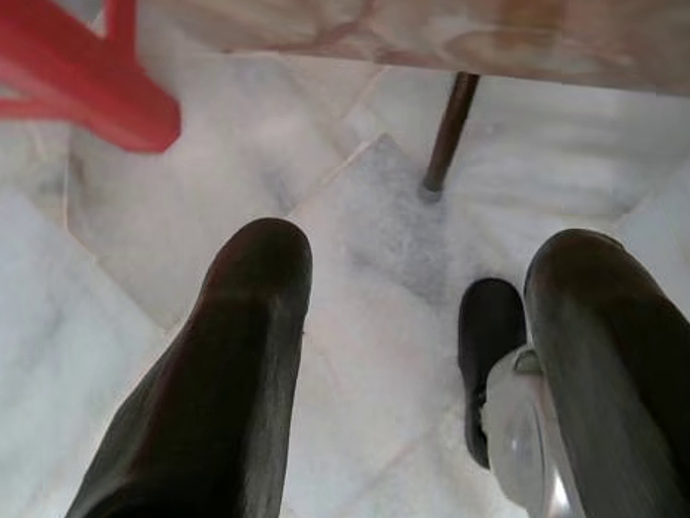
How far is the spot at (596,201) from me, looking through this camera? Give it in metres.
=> 0.640 m from the camera.
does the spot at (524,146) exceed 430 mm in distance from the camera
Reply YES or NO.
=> YES
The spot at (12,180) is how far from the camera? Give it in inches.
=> About 28.1 in.
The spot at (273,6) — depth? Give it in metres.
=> The depth is 0.333 m.
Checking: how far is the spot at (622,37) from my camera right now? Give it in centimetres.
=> 30.5 cm or so.
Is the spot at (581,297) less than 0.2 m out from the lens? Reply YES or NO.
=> YES
